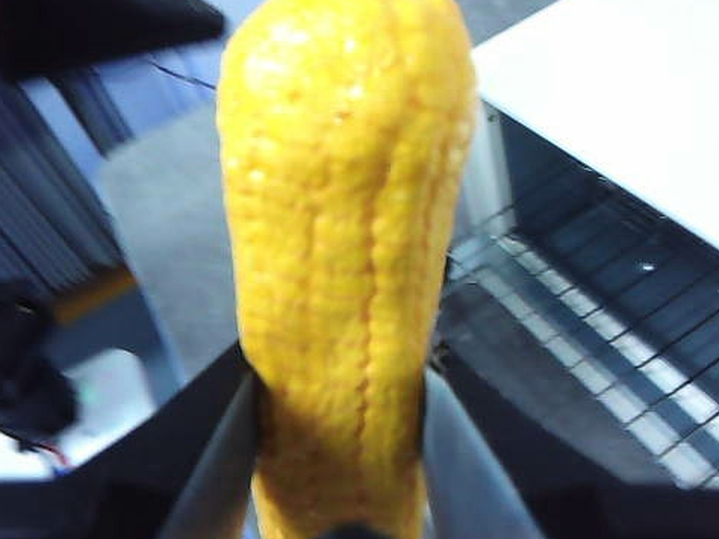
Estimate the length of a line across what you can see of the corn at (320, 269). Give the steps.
Physical span: about 3.2 cm
Edges: (234, 278), (444, 258)
Apparent span = sqrt((444 - 234)^2 + (278 - 258)^2) = 211 px
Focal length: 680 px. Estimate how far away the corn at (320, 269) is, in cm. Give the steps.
Distance from the camera = focal length * physical span / apparent span = 680 * 3.2 / 211 = 10.3 cm
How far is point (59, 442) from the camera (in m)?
0.57
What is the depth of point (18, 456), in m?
0.59
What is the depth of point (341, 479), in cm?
10.8
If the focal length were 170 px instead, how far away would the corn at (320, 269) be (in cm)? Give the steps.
Distance from the camera = focal length * physical span / apparent span = 170 * 3.2 / 211 = 2.6 cm
